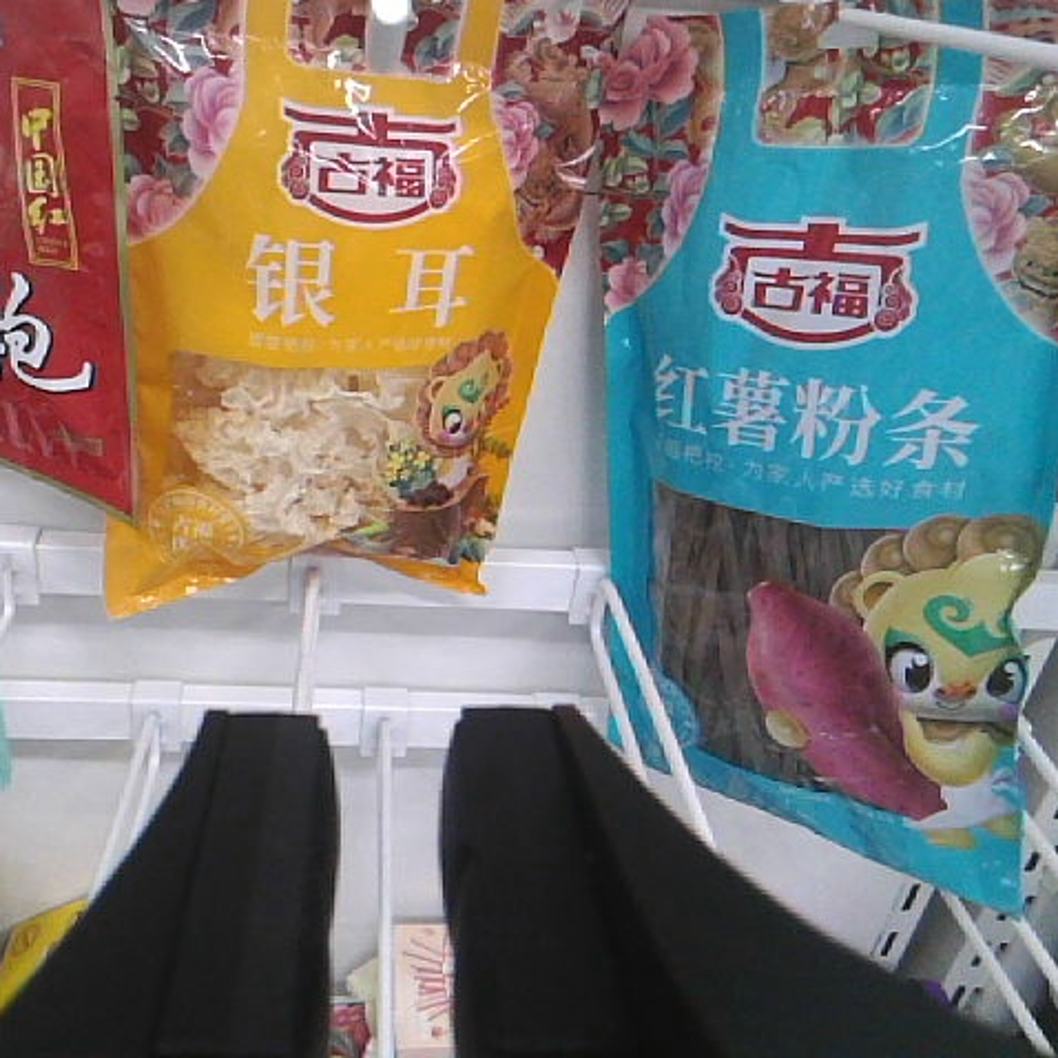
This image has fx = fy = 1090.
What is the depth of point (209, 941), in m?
0.078
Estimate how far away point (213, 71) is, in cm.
37.5
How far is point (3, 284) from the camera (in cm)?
41.7
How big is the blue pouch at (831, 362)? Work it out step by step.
Actual size ≈ 31.9 cm
Edges: (780, 816), (865, 72)
Size in the image = √((865 − 780)² + (816 − 72)²) = 749 px
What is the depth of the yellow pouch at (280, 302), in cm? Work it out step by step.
Actual size ≈ 17.0 cm
Edges: (130, 291), (545, 323)
Size in the image = √((545 − 130)² + (323 − 291)²) = 416 px
Distance = focal length × actual size ÷ size in the image = 1090 × 17.0 ÷ 416 = 44.5 cm
